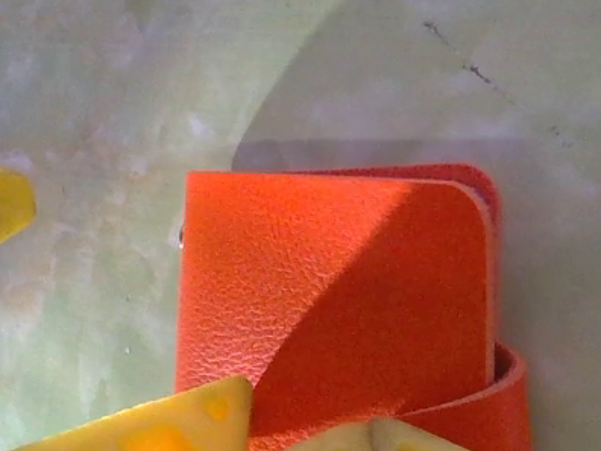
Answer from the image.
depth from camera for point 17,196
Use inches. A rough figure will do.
7
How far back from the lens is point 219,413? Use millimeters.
102
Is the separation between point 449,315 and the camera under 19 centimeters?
yes
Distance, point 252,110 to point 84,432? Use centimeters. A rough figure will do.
8
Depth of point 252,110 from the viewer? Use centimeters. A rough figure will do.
14
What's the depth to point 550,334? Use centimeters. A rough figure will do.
9
